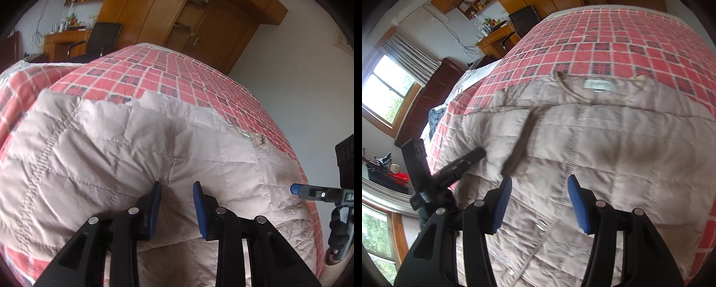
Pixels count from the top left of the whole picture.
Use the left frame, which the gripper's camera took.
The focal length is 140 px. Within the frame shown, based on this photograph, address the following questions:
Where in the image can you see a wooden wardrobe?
(199, 28)

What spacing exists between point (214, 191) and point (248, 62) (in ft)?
8.456

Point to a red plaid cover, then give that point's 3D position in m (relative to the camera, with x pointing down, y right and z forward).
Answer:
(177,70), at (-0.302, 0.002, 0.454)

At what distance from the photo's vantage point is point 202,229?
72mm

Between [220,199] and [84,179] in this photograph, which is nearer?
[84,179]

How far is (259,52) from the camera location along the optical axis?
1486 millimetres

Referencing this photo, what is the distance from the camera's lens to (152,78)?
321 millimetres

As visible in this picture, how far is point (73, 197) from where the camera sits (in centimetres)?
8.0

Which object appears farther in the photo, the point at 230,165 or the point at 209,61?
the point at 209,61

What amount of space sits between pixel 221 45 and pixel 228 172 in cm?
279.2

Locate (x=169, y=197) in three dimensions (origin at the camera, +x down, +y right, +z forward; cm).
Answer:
(4.3, -0.6, 11.9)

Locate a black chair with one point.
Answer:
(99, 39)

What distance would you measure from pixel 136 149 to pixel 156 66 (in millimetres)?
400

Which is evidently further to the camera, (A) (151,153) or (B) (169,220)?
(A) (151,153)

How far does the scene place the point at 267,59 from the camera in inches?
51.73

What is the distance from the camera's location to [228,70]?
2.325 m

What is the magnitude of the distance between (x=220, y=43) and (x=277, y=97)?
1.610 metres

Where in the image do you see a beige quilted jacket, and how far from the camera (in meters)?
[132, 154], 0.127 meters

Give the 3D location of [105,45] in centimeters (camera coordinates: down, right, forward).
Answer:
(-140.5, -94.9, 121.6)

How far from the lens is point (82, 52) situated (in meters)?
1.255

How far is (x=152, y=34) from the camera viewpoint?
4.400 ft

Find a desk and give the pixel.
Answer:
(64, 42)
